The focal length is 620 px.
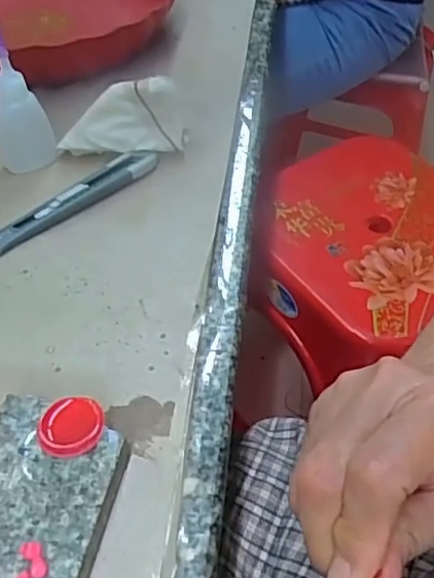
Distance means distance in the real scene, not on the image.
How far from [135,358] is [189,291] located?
55 millimetres

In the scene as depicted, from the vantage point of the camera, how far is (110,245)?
0.381m

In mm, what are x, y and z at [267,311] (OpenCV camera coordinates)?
(63, 28, 771)

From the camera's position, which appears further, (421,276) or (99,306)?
(421,276)

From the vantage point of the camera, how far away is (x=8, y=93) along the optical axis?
0.383 metres

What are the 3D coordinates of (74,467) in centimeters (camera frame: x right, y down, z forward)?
(-5.9, 7.5, 27.0)

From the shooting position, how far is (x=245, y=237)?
38.7 cm

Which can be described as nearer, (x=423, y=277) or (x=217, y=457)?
(x=217, y=457)

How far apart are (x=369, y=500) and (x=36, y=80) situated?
1.283ft

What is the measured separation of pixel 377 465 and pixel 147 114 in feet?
0.962

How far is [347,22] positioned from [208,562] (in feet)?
2.844

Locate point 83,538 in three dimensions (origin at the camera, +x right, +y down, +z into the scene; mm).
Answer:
(-52, 97, 252)

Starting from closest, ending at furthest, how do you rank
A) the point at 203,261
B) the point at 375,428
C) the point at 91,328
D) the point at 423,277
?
the point at 375,428
the point at 91,328
the point at 203,261
the point at 423,277

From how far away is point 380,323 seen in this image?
2.135 ft

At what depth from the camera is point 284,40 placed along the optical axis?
0.933 meters

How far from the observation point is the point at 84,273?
0.364 m

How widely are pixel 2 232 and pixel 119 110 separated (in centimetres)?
10.9

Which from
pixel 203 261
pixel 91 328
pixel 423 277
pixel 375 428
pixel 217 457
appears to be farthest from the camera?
pixel 423 277

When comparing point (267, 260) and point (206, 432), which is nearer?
point (206, 432)

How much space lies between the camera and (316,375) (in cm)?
72.2

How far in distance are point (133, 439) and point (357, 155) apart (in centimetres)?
63.4

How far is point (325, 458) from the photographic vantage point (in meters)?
0.209

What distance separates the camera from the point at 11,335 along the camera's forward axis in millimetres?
333
